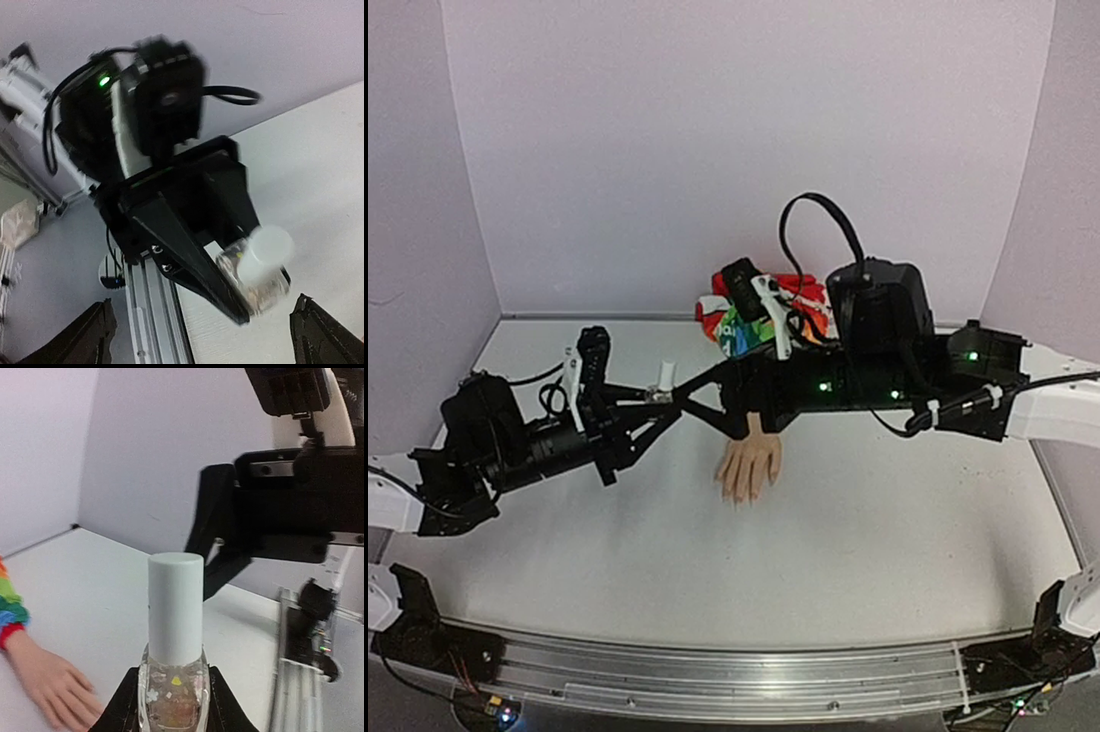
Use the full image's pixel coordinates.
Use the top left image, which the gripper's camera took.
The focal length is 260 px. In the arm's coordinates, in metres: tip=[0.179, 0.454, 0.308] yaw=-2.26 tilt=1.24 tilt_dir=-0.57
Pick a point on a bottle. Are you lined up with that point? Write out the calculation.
Bottle: pixel (258, 273)
Spot straight below the gripper: (228, 326)
Offset right in the image ≈ 0.020 m
Offset up in the image ≈ 0.017 m
Image right, in the arm's axes = (cos(yaw), sin(yaw)) = (cos(-2.26), sin(-2.26)) = (-0.636, -0.772)
Image up, in the arm's axes = (-sin(yaw), cos(yaw)) = (0.772, -0.636)
Move = offset right × image right + offset up × image up = 0.020 × (-0.636, -0.772) + 0.017 × (0.772, -0.636) = (0.000, -0.026) m
Goal = tip + move = (0.179, 0.454) + (0.000, -0.026) = (0.179, 0.428) m
Distance to move = √(0.000² + (-0.026)²) = 0.026 m
Lined up (within 0.02 m)? 0.026 ≥ 0.02, so no
